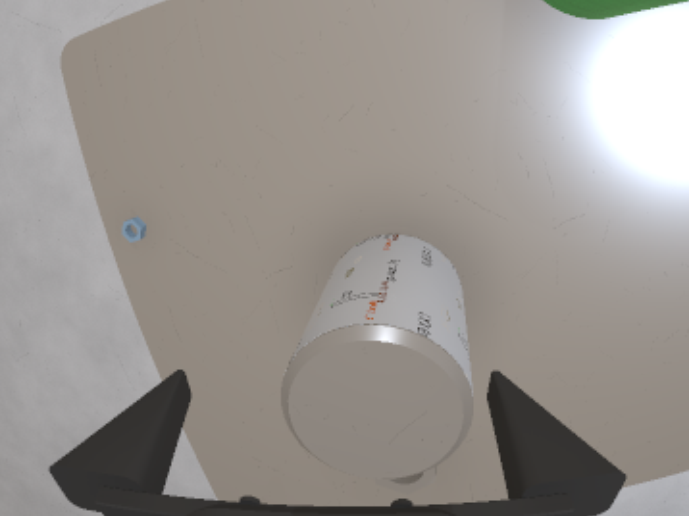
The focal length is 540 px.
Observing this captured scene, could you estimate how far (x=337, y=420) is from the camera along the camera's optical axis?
0.200 metres

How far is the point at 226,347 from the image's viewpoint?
329mm

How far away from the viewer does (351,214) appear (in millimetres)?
285

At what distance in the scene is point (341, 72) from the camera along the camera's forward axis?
26.0cm

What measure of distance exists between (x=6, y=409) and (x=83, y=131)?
0.885 ft

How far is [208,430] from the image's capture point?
0.357m

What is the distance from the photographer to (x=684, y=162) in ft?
0.806

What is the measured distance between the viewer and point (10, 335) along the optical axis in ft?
1.193

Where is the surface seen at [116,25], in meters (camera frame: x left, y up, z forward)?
(0.131, 0.129, 0.268)

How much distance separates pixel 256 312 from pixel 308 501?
156mm

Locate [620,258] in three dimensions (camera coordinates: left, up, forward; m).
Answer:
(-0.151, -0.002, 0.270)

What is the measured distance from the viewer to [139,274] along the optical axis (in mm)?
321
